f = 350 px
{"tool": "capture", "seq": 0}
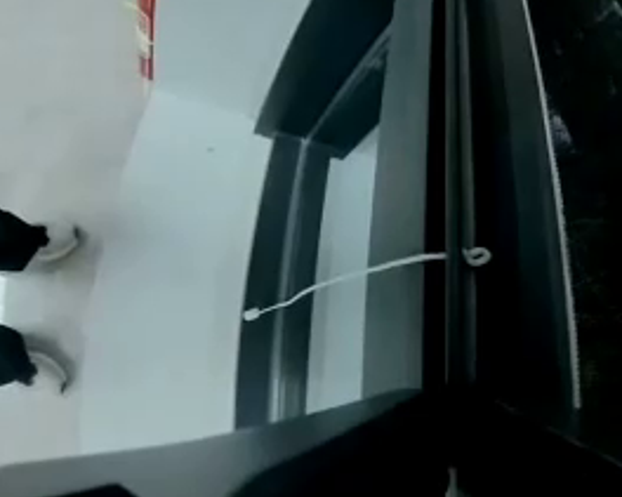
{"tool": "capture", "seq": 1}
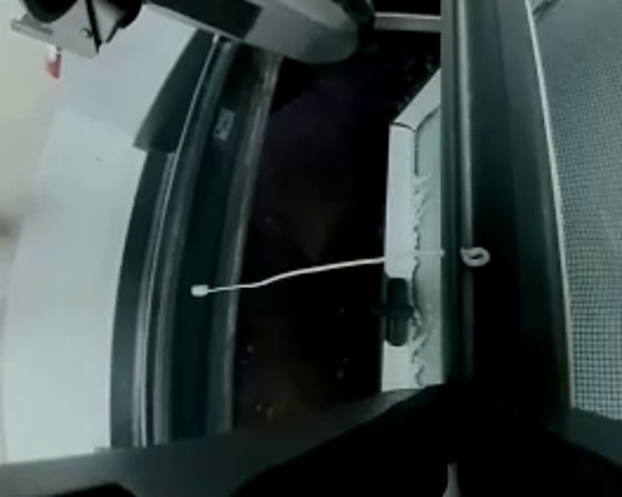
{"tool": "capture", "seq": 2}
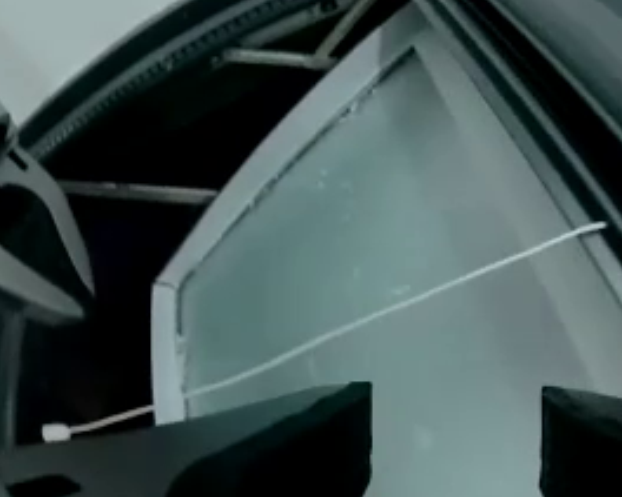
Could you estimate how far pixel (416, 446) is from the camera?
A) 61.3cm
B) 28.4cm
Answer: B)
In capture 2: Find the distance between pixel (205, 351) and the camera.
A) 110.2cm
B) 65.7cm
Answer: B)
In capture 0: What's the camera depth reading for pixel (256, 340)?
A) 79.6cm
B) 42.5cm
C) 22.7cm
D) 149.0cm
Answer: A)
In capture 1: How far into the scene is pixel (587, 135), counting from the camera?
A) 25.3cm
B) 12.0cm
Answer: A)
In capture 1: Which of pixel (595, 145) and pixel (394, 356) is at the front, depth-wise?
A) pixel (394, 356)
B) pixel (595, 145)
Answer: B)
